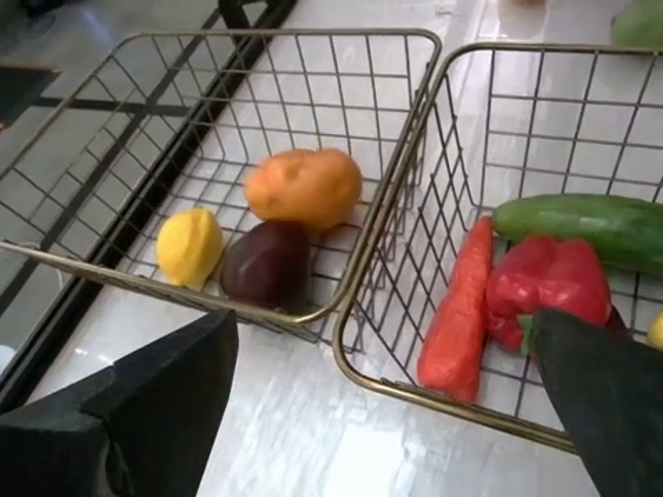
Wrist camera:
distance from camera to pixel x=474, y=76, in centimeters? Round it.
45 cm.

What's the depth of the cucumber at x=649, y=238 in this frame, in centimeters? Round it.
27 cm.

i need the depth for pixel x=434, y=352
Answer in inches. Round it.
11 in.

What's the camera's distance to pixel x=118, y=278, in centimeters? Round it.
24 cm.

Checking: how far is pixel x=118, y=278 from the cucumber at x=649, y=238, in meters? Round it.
0.32 m.

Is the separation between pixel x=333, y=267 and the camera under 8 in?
No.

